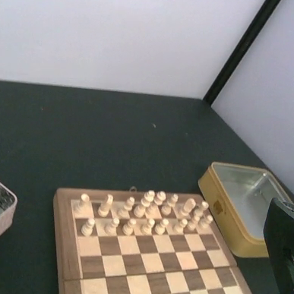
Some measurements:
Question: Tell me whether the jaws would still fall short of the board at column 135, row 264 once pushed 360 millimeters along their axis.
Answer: No.

